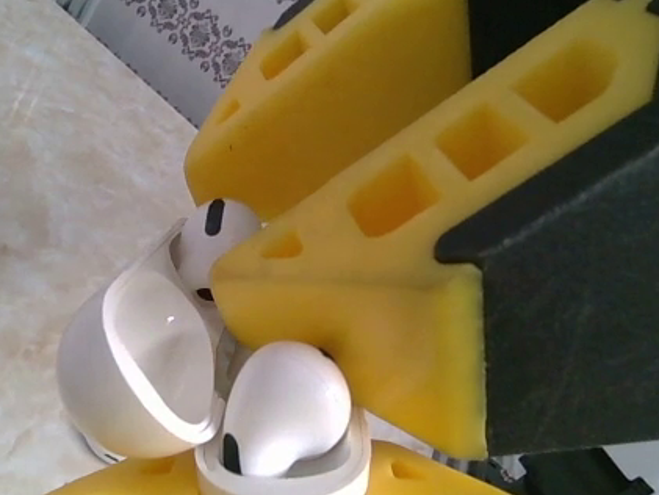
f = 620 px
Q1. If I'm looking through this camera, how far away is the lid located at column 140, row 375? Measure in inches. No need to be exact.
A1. Approximately 3 in.

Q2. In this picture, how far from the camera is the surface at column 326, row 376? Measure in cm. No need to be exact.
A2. Approximately 7 cm.

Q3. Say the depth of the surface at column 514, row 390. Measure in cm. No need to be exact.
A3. Approximately 7 cm.

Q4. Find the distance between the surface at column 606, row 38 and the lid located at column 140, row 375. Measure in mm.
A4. Approximately 64 mm.

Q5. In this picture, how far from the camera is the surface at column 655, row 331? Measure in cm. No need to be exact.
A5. Approximately 7 cm.

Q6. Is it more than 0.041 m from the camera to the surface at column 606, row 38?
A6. Yes.

